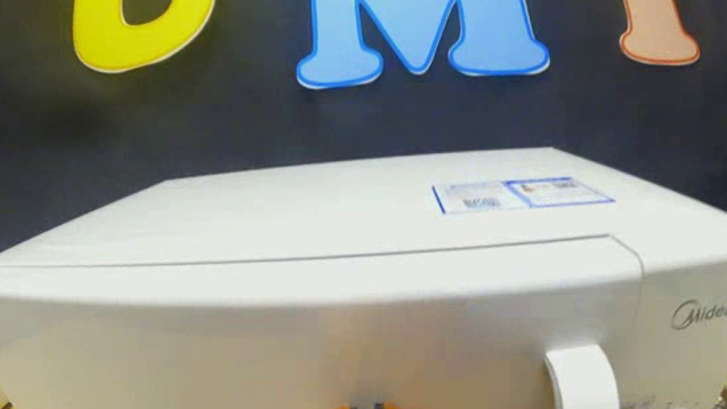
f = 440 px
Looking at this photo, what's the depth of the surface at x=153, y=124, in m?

0.595 m

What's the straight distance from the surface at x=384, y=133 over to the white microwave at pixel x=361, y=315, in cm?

48.5 cm

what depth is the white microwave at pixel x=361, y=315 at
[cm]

12.4 cm

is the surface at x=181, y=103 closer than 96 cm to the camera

yes

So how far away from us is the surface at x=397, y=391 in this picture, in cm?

13.2 cm

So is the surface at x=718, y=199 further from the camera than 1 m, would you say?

no

